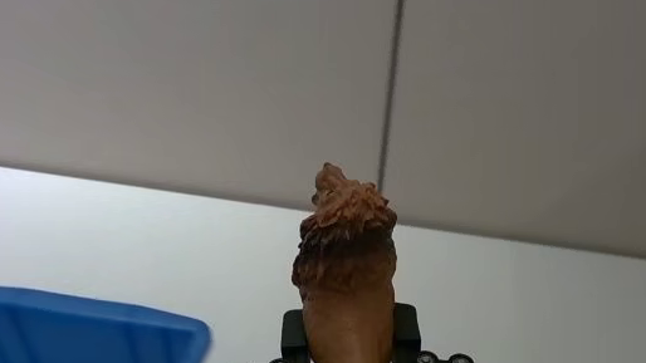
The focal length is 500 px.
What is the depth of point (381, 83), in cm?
45.1
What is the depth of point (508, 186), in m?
0.482
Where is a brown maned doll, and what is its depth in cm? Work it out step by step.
Position in the image: (343, 256)
Opposite edges: (300, 295), (393, 296)
Size in pixels = √((393 - 300)² + (296 - 295)²) = 93 px
Real size ≈ 3.0 cm
Distance = focal length · real size / size in pixels = 500 · 3.0 / 93 = 16.1 cm
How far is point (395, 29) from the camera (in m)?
0.424
